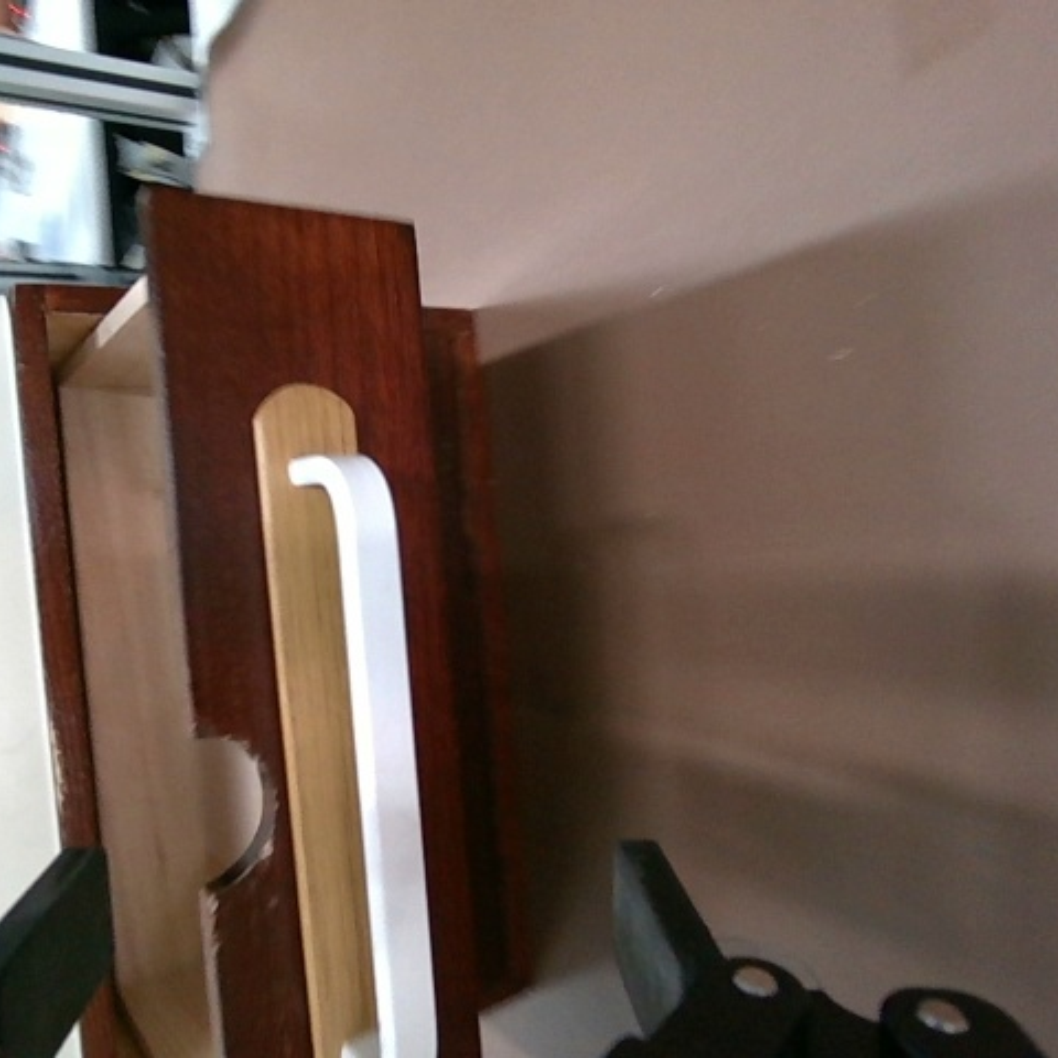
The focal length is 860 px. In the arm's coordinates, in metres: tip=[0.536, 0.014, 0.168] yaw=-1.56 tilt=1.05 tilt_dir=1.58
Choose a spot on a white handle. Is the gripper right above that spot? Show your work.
White handle: pixel (375, 748)
Spot straight below the gripper: (883, 668)
Offset right in the image ≈ -0.034 m
Offset up in the image ≈ -0.005 m
Image right, in the arm's axes = (cos(yaw), sin(yaw)) = (cos(-1.56), sin(-1.56)) = (0.011, -1.000)
Image up, in the arm's axes = (-sin(yaw), cos(yaw)) = (1.000, 0.011)
Move = offset right · image right + offset up · image up = -0.034 · (0.011, -1.000) + (-0.005) · (1.000, 0.011) = (-0.005, 0.034) m
Goal = tip + move = (0.536, 0.014) + (-0.005, 0.034) = (0.531, 0.048) m
Distance to move = √((-0.005)² + 0.034²) = 0.034 m
Lined up (within 0.02 m)? 0.034 ≥ 0.02, so no
